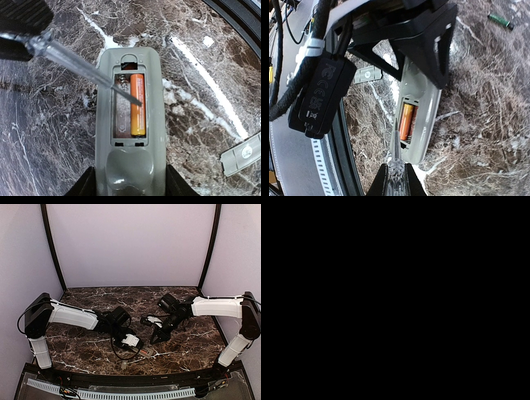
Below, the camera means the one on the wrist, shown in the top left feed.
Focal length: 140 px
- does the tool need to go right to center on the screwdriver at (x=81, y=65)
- no
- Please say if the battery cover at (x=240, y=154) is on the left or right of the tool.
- It's right for the battery cover at (x=240, y=154).
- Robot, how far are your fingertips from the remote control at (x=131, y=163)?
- Distance is 2 cm.
